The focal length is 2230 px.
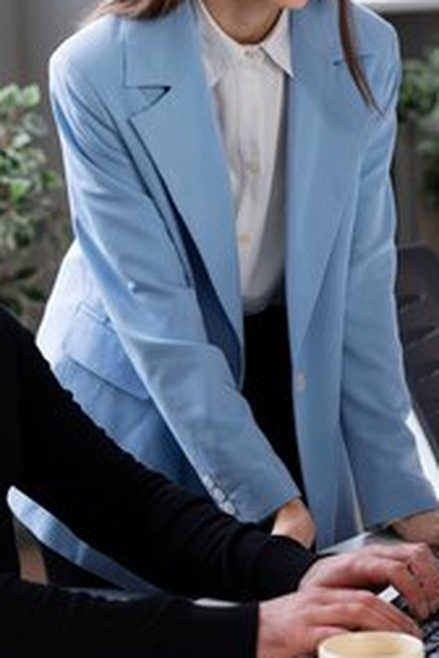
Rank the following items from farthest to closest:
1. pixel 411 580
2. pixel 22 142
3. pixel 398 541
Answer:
pixel 22 142 > pixel 398 541 > pixel 411 580

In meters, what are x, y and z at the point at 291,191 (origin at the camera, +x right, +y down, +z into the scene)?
(0.09, -0.16, 2.68)

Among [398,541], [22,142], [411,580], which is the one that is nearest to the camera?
[411,580]

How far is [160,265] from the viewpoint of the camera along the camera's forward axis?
2621 mm

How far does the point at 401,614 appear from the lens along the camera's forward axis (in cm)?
208

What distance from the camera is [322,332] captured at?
2.72m

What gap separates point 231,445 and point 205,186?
0.32 metres

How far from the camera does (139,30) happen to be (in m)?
2.67

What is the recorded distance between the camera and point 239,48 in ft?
8.96

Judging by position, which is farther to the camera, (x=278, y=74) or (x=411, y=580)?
(x=278, y=74)

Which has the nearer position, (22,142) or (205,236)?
(205,236)

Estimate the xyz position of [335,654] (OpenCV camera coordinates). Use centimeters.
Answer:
(9, 24, 168)

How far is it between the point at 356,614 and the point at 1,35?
3.78m

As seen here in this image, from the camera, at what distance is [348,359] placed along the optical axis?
2.77m

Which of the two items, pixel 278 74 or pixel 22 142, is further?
pixel 22 142

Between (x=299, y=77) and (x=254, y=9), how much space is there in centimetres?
10

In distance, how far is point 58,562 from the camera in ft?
8.66

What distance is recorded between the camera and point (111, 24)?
269 centimetres

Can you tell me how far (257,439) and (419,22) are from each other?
4758 mm

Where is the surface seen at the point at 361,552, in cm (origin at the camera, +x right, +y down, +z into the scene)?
(14, 22, 224)

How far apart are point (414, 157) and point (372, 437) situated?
13.6ft

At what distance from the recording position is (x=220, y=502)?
2592mm

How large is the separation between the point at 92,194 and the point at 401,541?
54cm
